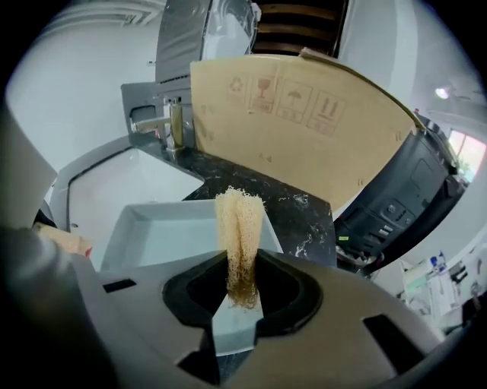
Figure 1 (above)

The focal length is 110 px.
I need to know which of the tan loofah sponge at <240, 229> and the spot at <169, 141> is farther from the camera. the spot at <169, 141>
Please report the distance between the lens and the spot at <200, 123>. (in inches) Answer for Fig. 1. 12.1 inches
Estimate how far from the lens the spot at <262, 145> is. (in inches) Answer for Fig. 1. 10.1 inches
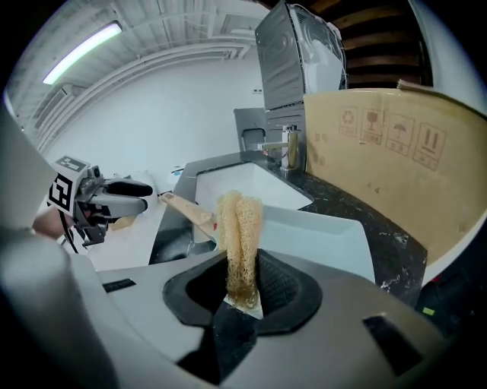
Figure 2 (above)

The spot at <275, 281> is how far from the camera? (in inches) 2.7 inches
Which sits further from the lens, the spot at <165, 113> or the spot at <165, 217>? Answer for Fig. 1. the spot at <165, 113>
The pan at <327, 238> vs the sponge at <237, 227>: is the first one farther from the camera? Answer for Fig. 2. yes
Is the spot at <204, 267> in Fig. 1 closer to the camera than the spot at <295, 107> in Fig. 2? yes
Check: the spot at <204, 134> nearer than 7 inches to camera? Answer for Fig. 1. no
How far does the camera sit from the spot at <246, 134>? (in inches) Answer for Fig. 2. 84.2 inches
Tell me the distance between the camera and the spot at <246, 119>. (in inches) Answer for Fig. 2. 80.2 inches
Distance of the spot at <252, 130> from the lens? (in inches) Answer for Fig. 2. 84.3 inches
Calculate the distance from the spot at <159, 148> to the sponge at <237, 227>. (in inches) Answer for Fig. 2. 100.6 inches
